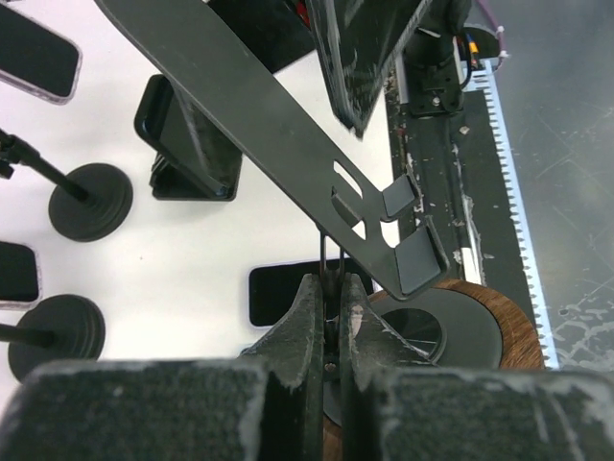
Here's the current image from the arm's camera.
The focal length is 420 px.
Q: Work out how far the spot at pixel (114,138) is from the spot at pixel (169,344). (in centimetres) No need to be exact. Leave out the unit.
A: 31
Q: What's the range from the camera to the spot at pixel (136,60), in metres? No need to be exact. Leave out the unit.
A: 0.67
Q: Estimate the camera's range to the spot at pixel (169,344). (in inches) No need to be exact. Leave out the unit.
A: 19
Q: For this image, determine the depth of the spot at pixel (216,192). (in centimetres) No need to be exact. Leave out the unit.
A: 52
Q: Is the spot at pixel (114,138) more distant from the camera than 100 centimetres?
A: No.
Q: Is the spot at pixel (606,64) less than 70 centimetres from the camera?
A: Yes.
